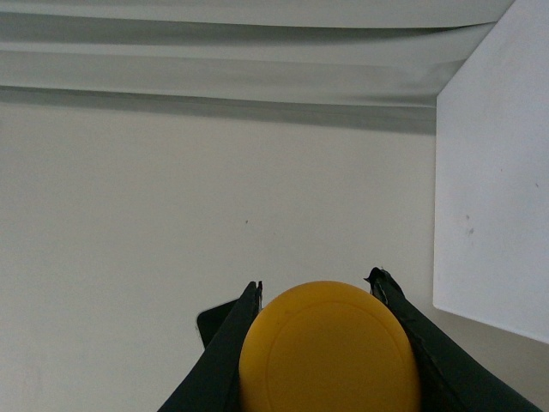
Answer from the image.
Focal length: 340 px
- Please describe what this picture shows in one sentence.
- A round, orange-yellow object is positioned between two dark gripper fingers, in front of a plain pale surface with folded or layered grey material along the top and a white panel at the right.
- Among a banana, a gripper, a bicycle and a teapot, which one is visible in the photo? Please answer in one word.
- Gripper
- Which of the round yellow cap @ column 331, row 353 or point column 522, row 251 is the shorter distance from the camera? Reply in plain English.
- Should be the round yellow cap @ column 331, row 353.
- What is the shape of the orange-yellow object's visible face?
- Round.
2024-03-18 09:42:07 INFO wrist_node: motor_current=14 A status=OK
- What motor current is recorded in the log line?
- 14 A
